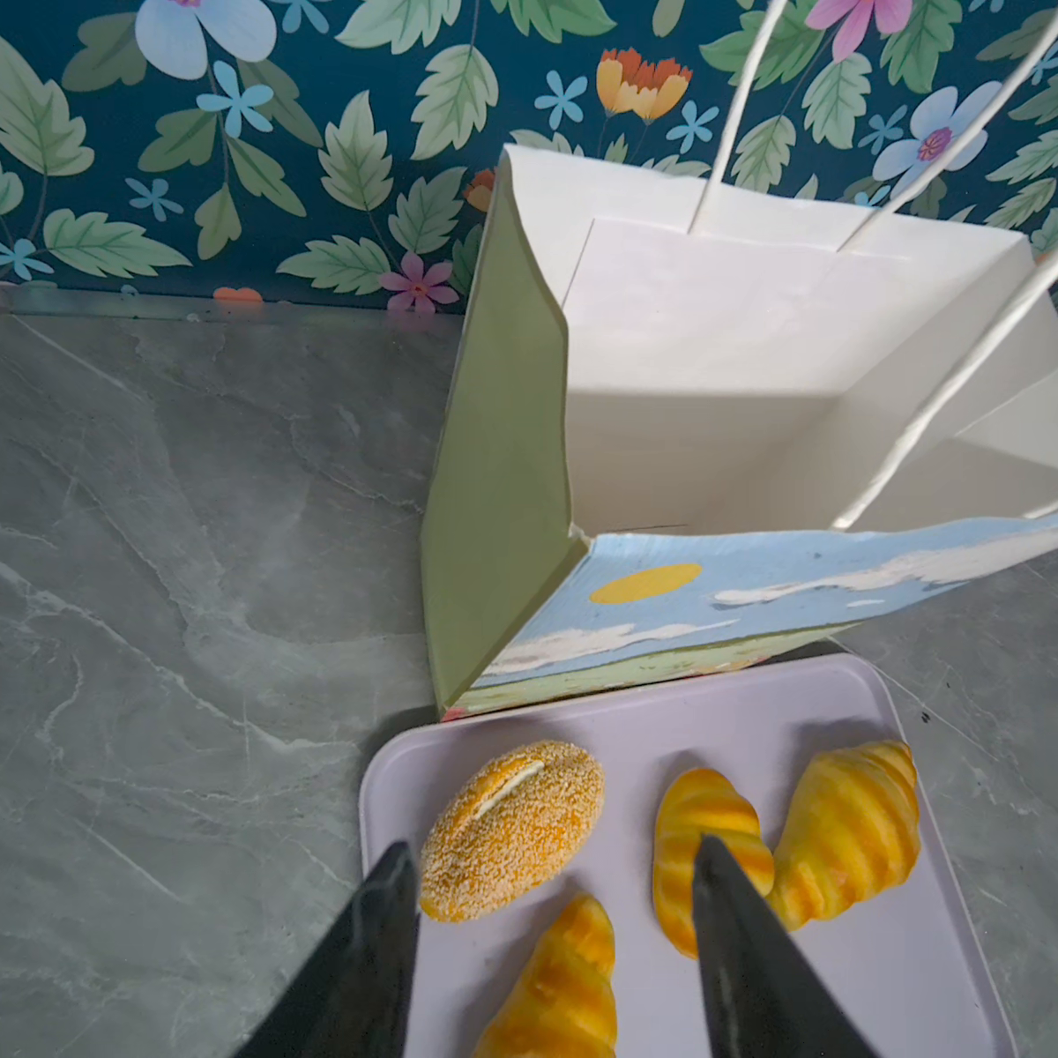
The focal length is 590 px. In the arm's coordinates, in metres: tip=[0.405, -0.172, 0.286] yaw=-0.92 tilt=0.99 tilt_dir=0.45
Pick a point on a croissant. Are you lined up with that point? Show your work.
Croissant: at (555, 1019)
Spot straight below the gripper: (406, 877)
Error right in the picture: about 0.073 m
Error up in the picture: about -0.057 m
Picture right, in the arm's axes = (cos(yaw), sin(yaw)) = (cos(-0.92), sin(-0.92)) = (0.606, -0.796)
Picture up, in the arm's axes = (-sin(yaw), cos(yaw)) = (0.796, 0.606)
Move = error right * picture right + error up * picture up = 0.073 * (0.606, -0.796) + (-0.057) * (0.796, 0.606) = (-0.001, -0.093) m
Goal = tip + move = (0.405, -0.172) + (-0.001, -0.093) = (0.404, -0.265) m
Distance to move = sqrt((-0.001)^2 + (-0.093)^2) = 0.093 m
Lined up (within 0.02 m)? 0.093 >= 0.02, so no
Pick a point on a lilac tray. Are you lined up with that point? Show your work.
Lilac tray: at (897, 957)
Spot straight below the gripper: (406, 877)
Error right in the picture: about 0.316 m
Error up in the picture: about -0.045 m
Picture right, in the arm's axes = (cos(yaw), sin(yaw)) = (cos(-0.92), sin(-0.92)) = (0.606, -0.796)
Picture up, in the arm's axes = (-sin(yaw), cos(yaw)) = (0.796, 0.606)
Move = error right * picture right + error up * picture up = 0.316 * (0.606, -0.796) + (-0.045) * (0.796, 0.606) = (0.156, -0.279) m
Goal = tip + move = (0.405, -0.172) + (0.156, -0.279) = (0.561, -0.451) m
Distance to move = sqrt(0.156^2 + (-0.279)^2) = 0.320 m
Lined up (within 0.02 m)? 0.320 >= 0.02, so no
